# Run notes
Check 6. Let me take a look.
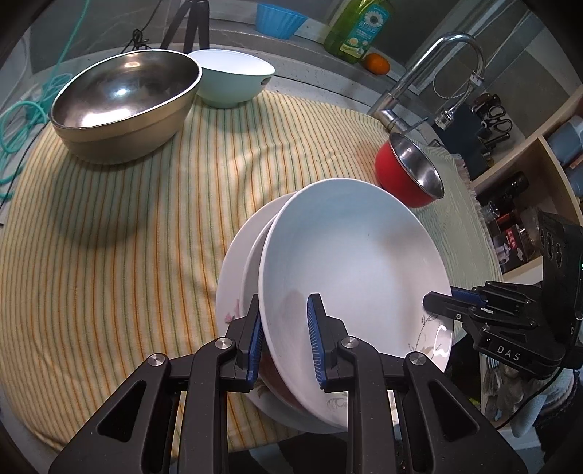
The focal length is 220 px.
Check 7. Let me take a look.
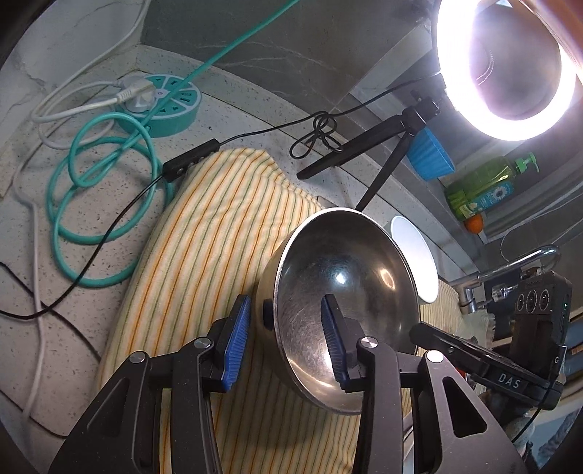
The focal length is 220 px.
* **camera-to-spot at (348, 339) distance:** 8.1 cm.
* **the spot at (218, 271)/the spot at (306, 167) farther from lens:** The spot at (306, 167).
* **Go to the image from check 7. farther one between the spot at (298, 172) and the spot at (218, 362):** The spot at (298, 172).
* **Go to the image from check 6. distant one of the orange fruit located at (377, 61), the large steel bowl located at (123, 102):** The orange fruit.
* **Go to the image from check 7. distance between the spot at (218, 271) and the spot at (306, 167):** 21.1 cm.
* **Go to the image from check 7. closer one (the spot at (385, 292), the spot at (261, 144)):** The spot at (385, 292).
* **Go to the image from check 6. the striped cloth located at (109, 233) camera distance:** 12.6 cm.
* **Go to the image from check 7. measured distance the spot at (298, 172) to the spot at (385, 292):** 18.9 cm.
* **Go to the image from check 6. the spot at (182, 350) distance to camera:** 11.9 cm.
